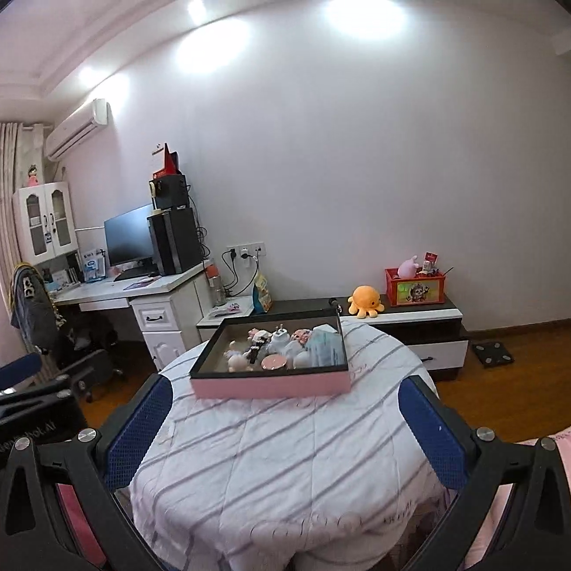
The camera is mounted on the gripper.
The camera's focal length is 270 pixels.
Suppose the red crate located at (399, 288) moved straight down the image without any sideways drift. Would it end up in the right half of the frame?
yes

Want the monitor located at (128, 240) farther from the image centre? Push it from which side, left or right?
right

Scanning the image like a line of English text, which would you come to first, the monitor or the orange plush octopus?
the monitor

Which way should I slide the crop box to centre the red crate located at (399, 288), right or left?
right

